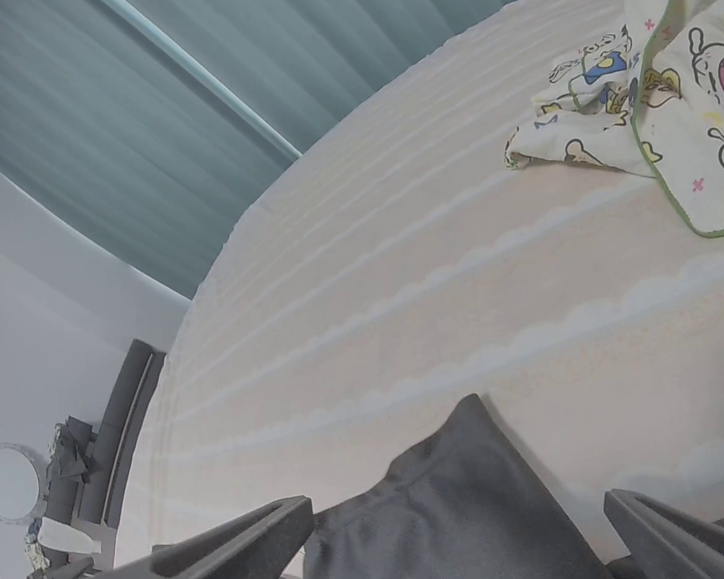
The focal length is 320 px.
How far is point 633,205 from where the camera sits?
13.4 cm

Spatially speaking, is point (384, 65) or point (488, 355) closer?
point (488, 355)

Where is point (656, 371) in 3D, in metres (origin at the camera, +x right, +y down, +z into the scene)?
(0.113, 0.029, 0.088)

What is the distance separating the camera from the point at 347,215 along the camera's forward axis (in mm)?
430

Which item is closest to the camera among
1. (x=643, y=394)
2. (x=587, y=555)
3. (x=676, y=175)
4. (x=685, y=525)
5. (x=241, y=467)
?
(x=685, y=525)

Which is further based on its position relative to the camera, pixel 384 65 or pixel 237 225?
pixel 237 225

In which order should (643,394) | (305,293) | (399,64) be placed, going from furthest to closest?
(399,64) > (305,293) > (643,394)

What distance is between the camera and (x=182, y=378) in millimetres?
697

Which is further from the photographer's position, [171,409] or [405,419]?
[171,409]

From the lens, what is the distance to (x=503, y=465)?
0.365ft

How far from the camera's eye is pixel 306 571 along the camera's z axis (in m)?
0.15

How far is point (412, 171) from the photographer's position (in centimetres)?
36.5

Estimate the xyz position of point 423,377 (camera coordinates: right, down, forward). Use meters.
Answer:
(0.035, 0.051, 0.180)

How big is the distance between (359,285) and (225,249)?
1097mm

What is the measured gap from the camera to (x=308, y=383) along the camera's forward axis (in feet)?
0.90

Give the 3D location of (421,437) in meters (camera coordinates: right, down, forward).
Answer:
(0.029, 0.078, 0.156)

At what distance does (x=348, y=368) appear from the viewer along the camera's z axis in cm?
24.0

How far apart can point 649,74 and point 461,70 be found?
18.37 inches

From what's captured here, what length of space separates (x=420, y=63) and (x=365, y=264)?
82.5 cm

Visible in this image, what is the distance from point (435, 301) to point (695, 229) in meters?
0.16

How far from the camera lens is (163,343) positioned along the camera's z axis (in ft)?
7.43

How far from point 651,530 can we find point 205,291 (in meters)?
1.17

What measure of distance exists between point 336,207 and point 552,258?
0.37 m
